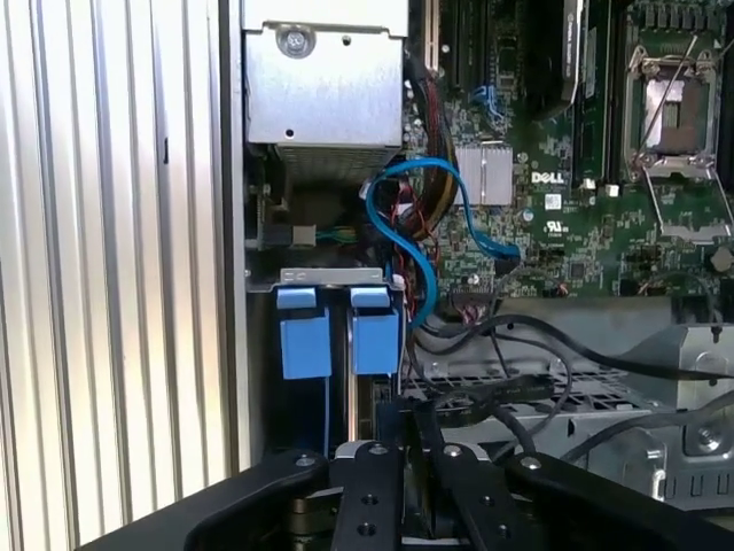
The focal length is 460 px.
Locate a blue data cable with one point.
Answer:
(424, 272)

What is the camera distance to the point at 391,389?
0.21m

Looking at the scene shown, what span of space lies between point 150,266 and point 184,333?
54mm

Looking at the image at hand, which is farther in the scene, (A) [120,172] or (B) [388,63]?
(A) [120,172]

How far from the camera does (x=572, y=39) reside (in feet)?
0.88

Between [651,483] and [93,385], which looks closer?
[651,483]

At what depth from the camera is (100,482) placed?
33.3 cm

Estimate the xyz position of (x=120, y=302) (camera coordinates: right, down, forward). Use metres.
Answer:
(-0.177, 0.015, 0.326)

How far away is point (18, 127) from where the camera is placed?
307 mm

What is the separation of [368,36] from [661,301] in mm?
338

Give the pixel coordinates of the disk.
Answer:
[373, 402]

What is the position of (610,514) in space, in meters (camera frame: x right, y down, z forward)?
(0.042, 0.040, 0.078)

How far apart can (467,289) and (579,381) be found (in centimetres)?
10.9

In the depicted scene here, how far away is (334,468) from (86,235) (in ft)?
0.98

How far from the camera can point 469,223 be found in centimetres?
33.6

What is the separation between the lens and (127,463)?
13.21 inches

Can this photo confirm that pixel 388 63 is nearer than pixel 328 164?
Yes

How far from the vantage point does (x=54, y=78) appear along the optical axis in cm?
30.8

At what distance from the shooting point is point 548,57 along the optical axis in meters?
0.29
